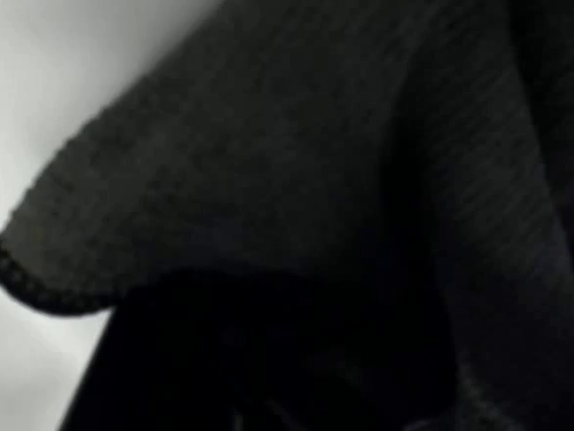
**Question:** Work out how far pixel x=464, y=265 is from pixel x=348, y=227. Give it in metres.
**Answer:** About 0.021 m

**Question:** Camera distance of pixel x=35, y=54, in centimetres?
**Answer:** About 12.7 cm

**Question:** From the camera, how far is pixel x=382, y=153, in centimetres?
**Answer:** About 12.2 cm

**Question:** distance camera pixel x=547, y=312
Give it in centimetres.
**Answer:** About 12.2 cm

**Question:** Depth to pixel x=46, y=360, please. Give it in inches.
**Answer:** About 5.8 in

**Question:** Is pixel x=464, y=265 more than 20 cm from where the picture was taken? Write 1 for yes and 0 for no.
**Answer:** 0

